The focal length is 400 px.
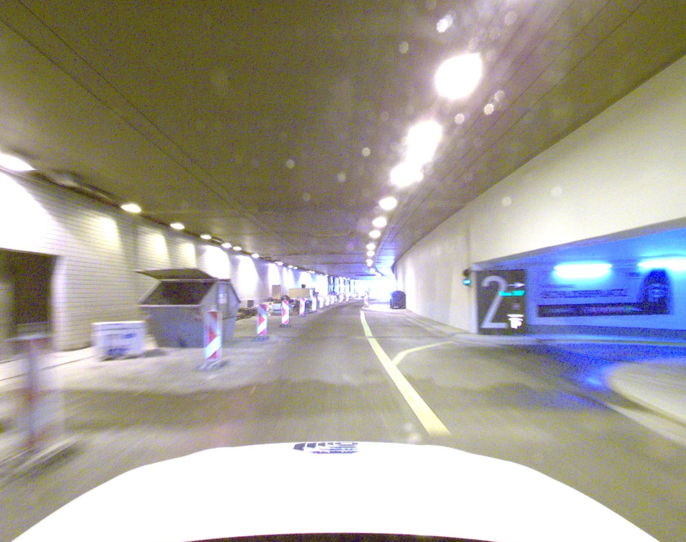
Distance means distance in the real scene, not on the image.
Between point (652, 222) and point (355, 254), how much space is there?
24159 millimetres

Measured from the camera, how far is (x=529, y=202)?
9.46 meters

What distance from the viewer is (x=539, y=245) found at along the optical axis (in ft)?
29.6

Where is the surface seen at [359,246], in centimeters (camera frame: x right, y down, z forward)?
(97, -152, 2567)

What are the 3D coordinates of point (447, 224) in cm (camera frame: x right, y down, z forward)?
(423, -188, 1681)

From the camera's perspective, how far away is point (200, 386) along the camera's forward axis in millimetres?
6356

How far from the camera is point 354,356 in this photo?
30.9 feet

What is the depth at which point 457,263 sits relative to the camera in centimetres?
1523

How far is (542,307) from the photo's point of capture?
13.3m

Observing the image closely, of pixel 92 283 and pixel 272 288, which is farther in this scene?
pixel 272 288

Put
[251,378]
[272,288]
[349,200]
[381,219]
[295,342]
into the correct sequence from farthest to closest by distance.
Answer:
1. [272,288]
2. [381,219]
3. [349,200]
4. [295,342]
5. [251,378]

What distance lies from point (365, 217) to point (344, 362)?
8286 mm

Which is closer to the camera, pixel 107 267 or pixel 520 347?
pixel 520 347

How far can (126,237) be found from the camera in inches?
526

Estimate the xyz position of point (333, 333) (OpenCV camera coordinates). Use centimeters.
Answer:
(-40, 231, 1459)

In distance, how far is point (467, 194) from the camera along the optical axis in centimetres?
1240

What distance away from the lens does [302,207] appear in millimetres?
13757

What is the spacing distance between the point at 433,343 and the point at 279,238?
12.3 m

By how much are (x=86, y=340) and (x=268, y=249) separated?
1663 cm

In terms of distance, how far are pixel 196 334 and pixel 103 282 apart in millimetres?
3783

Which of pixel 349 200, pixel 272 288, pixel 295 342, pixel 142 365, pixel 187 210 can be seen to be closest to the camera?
pixel 142 365

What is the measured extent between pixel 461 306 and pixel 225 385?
10.5m

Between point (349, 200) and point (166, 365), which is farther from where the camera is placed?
point (349, 200)
